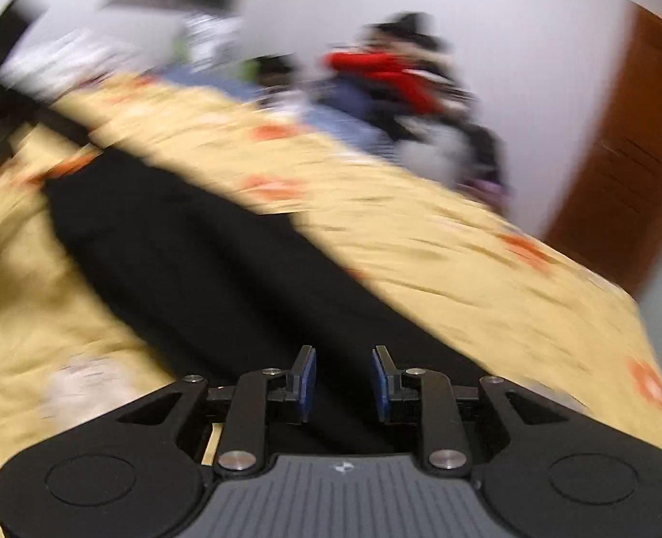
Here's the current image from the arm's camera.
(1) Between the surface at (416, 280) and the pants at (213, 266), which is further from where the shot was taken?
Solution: Comparing the surface at (416, 280) and the pants at (213, 266), the more distant object is the surface at (416, 280).
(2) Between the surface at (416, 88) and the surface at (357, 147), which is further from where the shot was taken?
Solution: Comparing the surface at (416, 88) and the surface at (357, 147), the more distant object is the surface at (416, 88).
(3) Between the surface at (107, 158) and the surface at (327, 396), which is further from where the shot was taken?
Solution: Comparing the surface at (107, 158) and the surface at (327, 396), the more distant object is the surface at (107, 158).
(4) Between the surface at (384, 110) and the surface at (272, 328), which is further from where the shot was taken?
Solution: Comparing the surface at (384, 110) and the surface at (272, 328), the more distant object is the surface at (384, 110).
